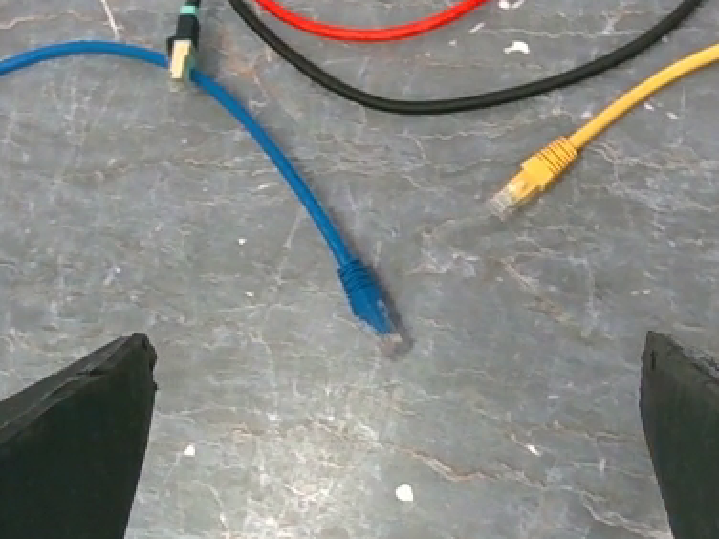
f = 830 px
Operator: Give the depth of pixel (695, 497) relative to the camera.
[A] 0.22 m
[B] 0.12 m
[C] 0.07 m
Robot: B
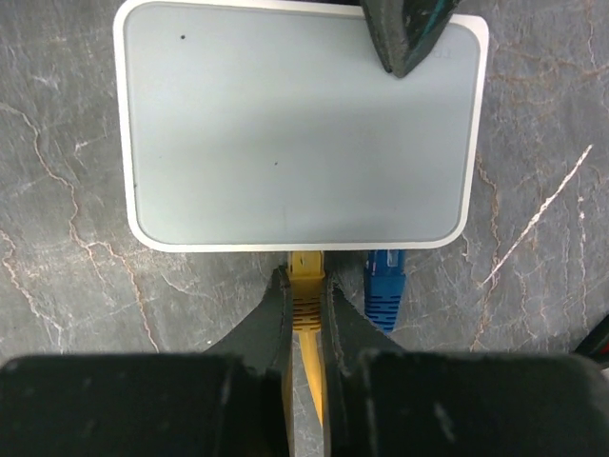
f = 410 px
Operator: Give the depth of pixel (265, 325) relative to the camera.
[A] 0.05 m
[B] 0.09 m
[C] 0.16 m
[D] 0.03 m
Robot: B
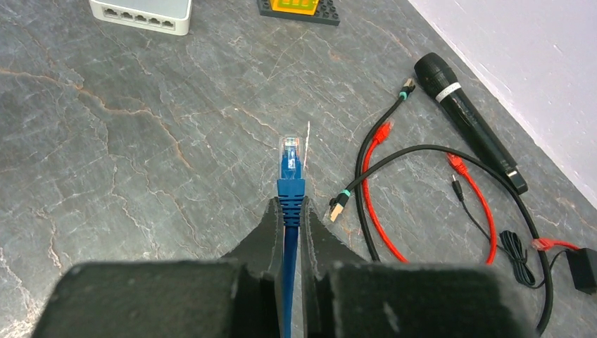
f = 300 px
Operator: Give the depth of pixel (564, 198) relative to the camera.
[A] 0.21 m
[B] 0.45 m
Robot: B
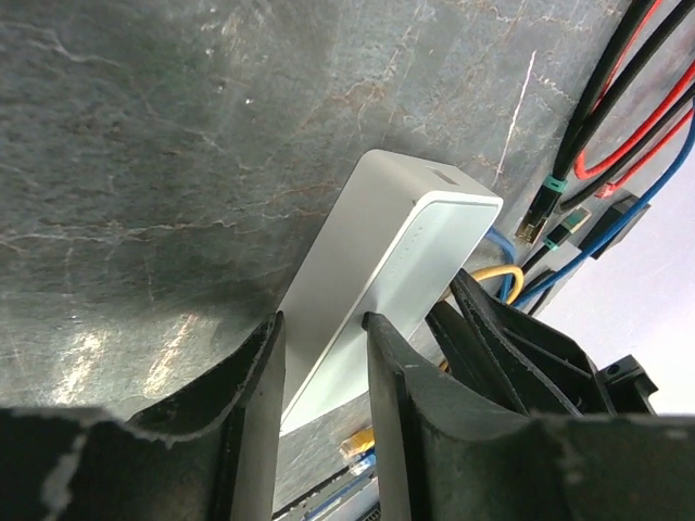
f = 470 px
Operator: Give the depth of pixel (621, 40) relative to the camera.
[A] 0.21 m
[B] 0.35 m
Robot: A
